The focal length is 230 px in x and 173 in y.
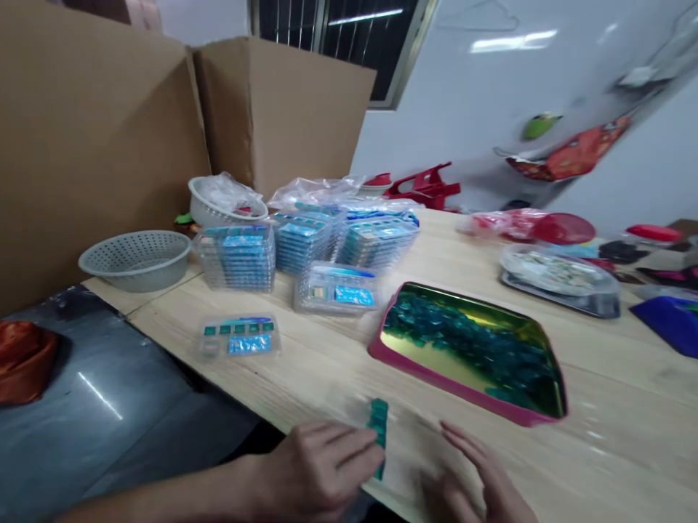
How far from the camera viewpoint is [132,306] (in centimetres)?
38.4

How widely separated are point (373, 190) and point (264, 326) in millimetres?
959

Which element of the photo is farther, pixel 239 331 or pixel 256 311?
pixel 256 311

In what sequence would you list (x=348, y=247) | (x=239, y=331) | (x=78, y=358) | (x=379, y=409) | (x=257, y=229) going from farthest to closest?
1. (x=78, y=358)
2. (x=348, y=247)
3. (x=257, y=229)
4. (x=239, y=331)
5. (x=379, y=409)

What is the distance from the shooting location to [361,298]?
18.55 inches

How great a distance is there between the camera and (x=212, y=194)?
47.0cm

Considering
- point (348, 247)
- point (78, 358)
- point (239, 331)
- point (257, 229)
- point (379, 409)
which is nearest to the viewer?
point (379, 409)

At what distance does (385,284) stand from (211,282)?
17.56 inches

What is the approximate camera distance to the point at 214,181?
483 mm

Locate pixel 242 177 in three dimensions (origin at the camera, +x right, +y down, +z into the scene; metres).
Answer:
(-0.328, -0.357, 0.654)

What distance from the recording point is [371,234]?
21.51 inches

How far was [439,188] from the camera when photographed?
1.753m

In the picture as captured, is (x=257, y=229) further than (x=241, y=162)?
No

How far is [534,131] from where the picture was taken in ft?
5.622

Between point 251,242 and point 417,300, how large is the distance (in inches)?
15.84

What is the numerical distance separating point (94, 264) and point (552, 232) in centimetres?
139.7

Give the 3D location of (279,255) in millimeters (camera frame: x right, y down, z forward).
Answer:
(-172, -19, 548)

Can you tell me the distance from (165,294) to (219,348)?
238 millimetres

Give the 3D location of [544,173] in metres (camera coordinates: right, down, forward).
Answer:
(1.041, -0.666, 1.757)

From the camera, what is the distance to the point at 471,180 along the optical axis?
221.8cm

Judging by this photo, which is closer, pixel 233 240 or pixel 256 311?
pixel 233 240

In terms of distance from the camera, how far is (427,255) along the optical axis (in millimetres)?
867

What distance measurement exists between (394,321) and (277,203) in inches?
22.33
